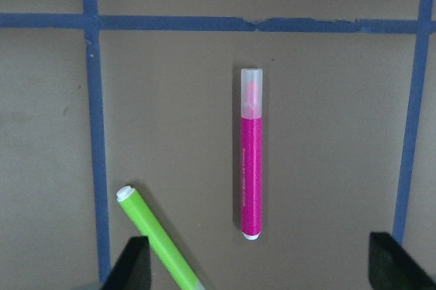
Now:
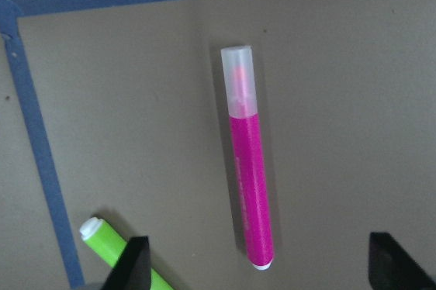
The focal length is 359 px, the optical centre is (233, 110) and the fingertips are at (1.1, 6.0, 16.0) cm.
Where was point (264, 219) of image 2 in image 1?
[257, 199]
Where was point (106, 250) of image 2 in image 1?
[134, 211]
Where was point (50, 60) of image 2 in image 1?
[117, 62]
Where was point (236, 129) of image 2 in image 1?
[245, 126]
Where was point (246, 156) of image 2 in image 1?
[250, 148]
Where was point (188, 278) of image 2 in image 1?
[193, 245]
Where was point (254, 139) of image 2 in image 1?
[257, 135]
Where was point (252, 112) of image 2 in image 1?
[258, 116]
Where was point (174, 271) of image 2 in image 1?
[183, 238]
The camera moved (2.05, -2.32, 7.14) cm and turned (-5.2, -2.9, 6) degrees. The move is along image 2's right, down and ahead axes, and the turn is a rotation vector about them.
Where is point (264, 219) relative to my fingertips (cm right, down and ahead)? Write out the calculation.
In image 1: (257, 199)
Lens distortion: small
Without the rotation = (257, 199) rotated by (5.2, 2.9, -6) degrees = (282, 162)
Parallax in y = 162 - 219 = -57 px
Pixels from centre = 162 - 110 = 52 px
Depth = (focal length × move down - pixels from centre × move ahead) / parallax = (359 × (-2.32) - 52 × 7.14) / (-57) = (-832.88 - 371.28) / (-57) = -1204.16 / (-57) = 21.1 cm
Right of the camera = (x - centre x) × depth / focal length = (264 - 233) × 21.1 / 359 = 1.8 cm
Down from the camera = (y - centre y) × depth / focal length = (219 - 110) × 21.1 / 359 = 6.4 cm
Offset = (right, down, depth) - fingertips = (1.8, 6.4, 21.1) - (1.1, 6.0, 16.0) = (0.7, 0.4, 5.1) cm
Would closing now pinch that exact spot? no
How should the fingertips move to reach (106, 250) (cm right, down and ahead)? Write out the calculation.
In image 1: (134, 211)
Lens distortion: small
Without the rotation = (134, 211) rotated by (5.2, 2.9, -6) degrees = (164, 184)
Parallax in y = 184 - 250 = -66 px
Pixels from centre = 184 - 110 = 74 px
Depth = (focal length × move down - pixels from centre × move ahead) / parallax = (359 × (-2.32) - 74 × 7.14) / (-66) = (-832.88 - 528.36) / (-66) = -1361.24 / (-66) = 20.6 cm
Right of the camera = (x - centre x) × depth / focal length = (106 - 233) × 20.6 / 359 = -7.3 cm
Down from the camera = (y - centre y) × depth / focal length = (250 - 110) × 20.6 / 359 = 8.0 cm
Offset = (right, down, depth) - fingertips = (-7.3, 8.0, 20.6) - (1.1, 6.0, 16.0) = (-8.4, 2.0, 4.6) cm
Would closing now pinch that exact spot? no
